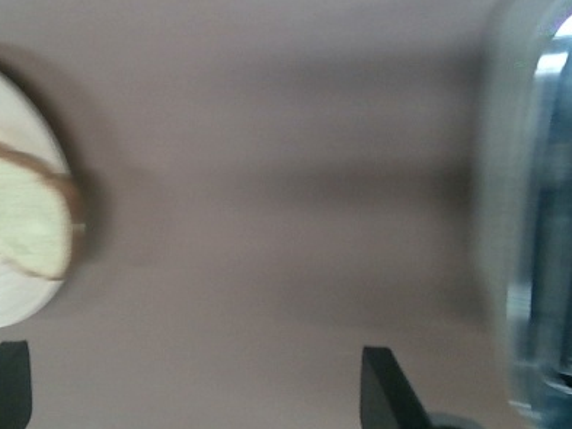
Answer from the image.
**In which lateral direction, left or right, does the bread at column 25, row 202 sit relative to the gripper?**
Left.

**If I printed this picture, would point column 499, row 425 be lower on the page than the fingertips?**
Yes.

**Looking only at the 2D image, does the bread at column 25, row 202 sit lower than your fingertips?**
No.

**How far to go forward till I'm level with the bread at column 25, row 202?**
37.0 cm.

